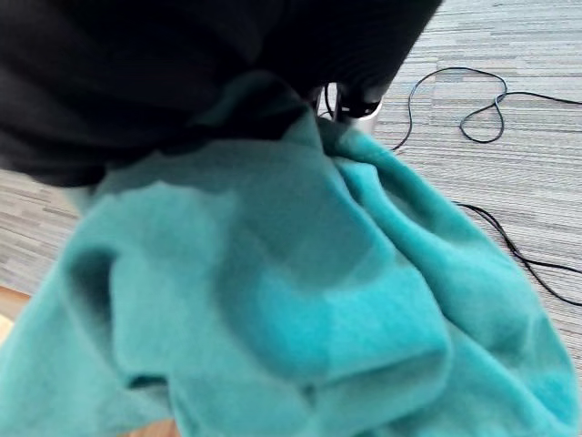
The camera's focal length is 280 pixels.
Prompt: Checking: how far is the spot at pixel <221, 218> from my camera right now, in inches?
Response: About 2.6 in.

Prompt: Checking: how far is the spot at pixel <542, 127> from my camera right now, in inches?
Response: About 26.9 in.

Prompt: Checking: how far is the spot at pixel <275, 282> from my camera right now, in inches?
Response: About 2.6 in.

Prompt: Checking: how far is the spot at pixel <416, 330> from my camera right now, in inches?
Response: About 2.5 in.

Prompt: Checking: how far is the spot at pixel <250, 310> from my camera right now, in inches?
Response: About 2.5 in.

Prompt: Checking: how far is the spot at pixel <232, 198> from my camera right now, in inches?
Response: About 2.6 in.

